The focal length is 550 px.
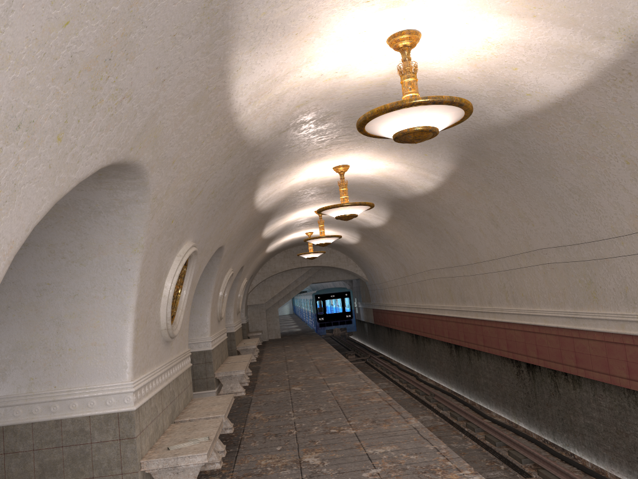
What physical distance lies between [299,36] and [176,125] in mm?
1165

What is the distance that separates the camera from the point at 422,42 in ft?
16.5

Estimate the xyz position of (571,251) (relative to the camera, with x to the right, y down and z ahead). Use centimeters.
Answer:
(345, 16, 756)

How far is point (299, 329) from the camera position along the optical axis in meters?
31.0

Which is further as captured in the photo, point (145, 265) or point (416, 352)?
point (416, 352)

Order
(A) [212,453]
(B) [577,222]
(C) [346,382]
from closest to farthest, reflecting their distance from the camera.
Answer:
(A) [212,453] < (B) [577,222] < (C) [346,382]

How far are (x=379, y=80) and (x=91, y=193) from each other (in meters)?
3.15

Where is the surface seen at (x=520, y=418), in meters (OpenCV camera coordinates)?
(3.77, 3.35, 10.33)

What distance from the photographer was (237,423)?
8.50m

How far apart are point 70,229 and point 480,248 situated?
25.8 feet

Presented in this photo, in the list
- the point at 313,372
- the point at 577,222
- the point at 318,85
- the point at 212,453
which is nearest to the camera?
the point at 318,85

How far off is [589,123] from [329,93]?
8.74ft

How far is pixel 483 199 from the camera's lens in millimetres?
8963

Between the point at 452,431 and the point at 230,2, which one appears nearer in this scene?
the point at 230,2

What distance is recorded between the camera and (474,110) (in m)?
6.47

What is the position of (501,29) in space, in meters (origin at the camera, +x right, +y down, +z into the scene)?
(1.56, -1.79, 4.72)

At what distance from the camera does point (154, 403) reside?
19.0 feet

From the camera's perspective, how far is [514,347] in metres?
10.1

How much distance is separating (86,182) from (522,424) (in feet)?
30.0

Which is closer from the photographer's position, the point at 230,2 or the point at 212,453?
the point at 230,2

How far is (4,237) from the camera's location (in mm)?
2483

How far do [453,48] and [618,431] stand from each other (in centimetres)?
552

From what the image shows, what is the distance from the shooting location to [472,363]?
12656mm
